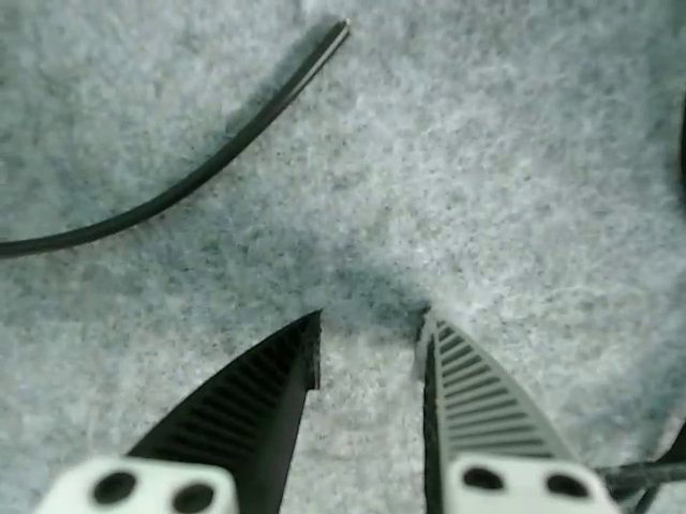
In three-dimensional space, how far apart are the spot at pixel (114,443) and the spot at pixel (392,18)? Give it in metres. 0.143 m
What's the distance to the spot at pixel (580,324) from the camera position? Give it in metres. 0.121 m
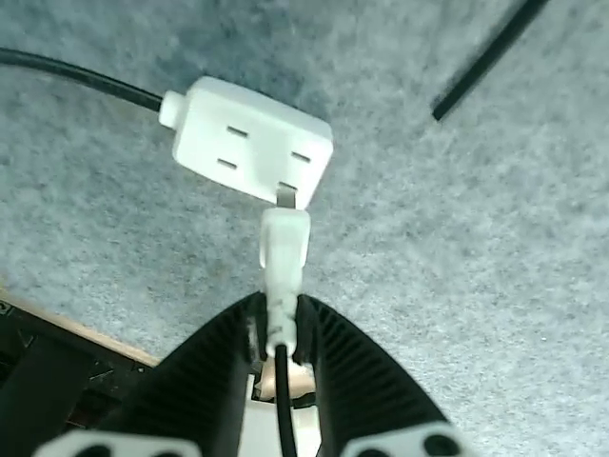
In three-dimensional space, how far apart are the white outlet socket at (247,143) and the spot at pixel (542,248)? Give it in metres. 0.130 m
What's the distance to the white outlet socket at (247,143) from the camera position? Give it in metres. 0.137 m
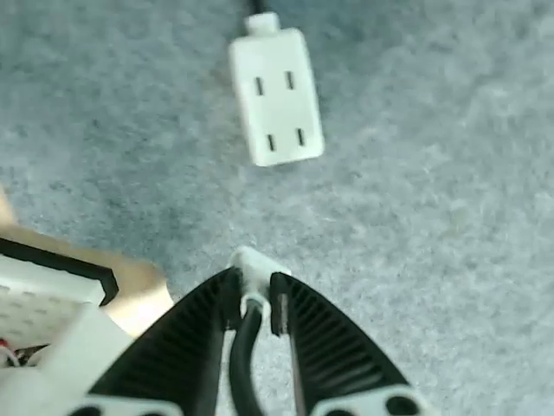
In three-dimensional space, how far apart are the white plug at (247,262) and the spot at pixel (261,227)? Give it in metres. 0.055 m
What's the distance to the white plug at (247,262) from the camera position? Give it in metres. 0.136 m
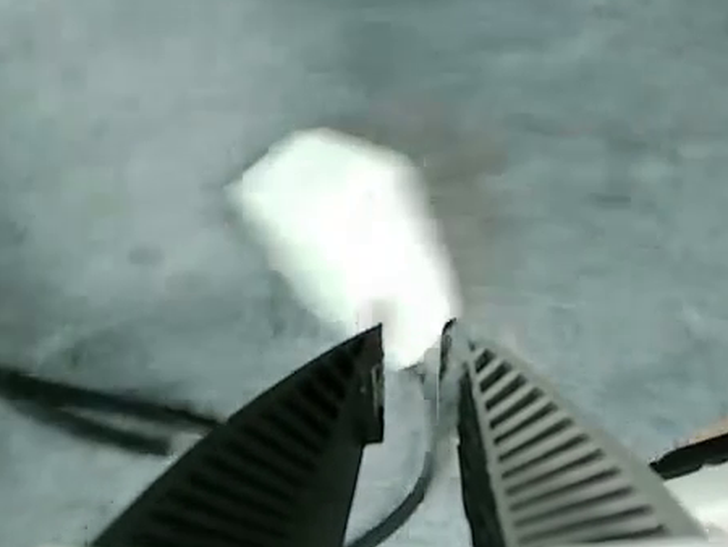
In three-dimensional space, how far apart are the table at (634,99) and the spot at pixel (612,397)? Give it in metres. 0.092 m
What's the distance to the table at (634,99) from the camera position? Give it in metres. 0.153 m
